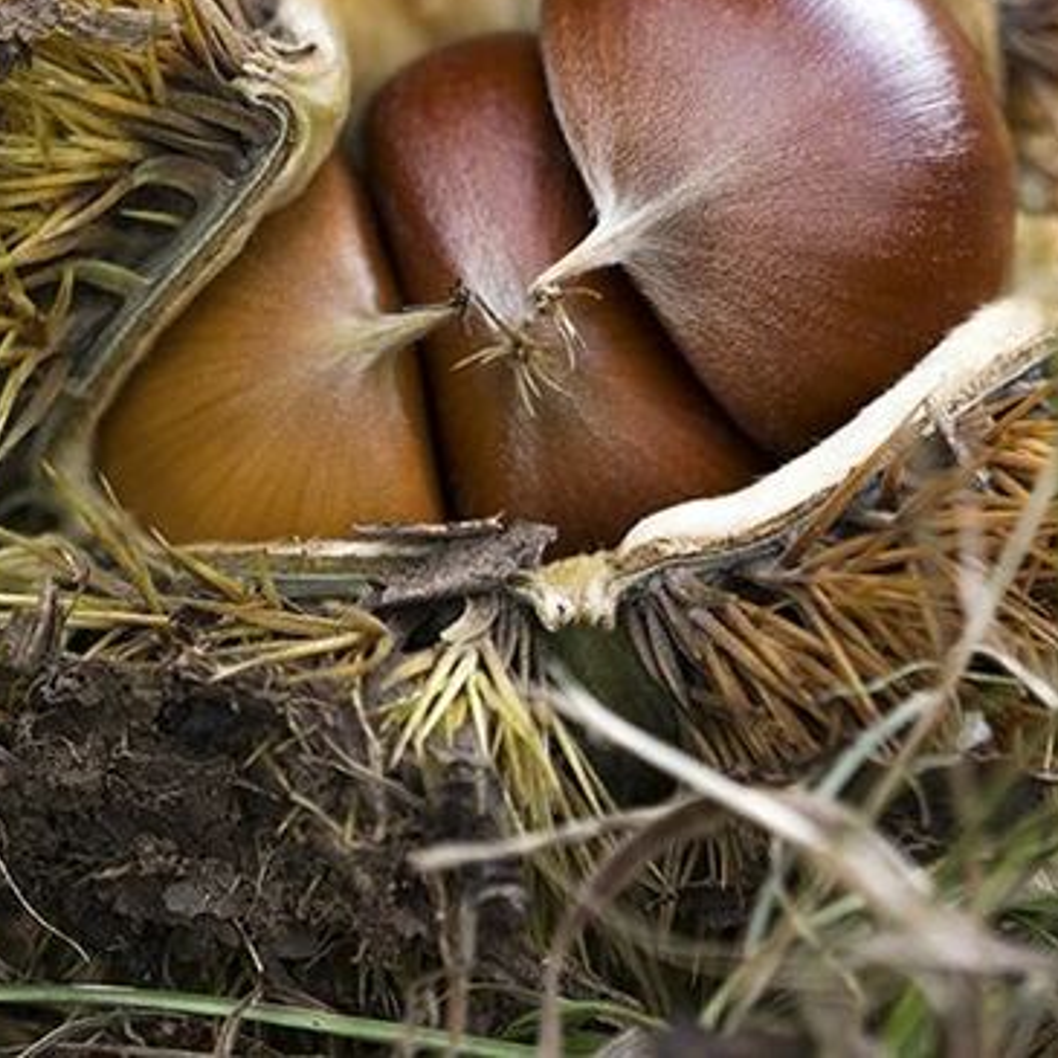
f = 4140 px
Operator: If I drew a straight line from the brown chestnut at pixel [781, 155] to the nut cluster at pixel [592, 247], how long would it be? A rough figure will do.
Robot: From the brown chestnut at pixel [781, 155] to the nut cluster at pixel [592, 247] it is 1 centimeter.
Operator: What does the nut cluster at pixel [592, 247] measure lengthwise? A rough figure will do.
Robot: From one end to the other, the nut cluster at pixel [592, 247] is roughly 5 centimeters.
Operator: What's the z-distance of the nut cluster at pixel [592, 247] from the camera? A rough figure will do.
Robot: From where the picture was taken, the nut cluster at pixel [592, 247] is about 21 centimeters away.
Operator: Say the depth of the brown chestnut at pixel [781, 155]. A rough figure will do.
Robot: The depth of the brown chestnut at pixel [781, 155] is 21 centimeters.
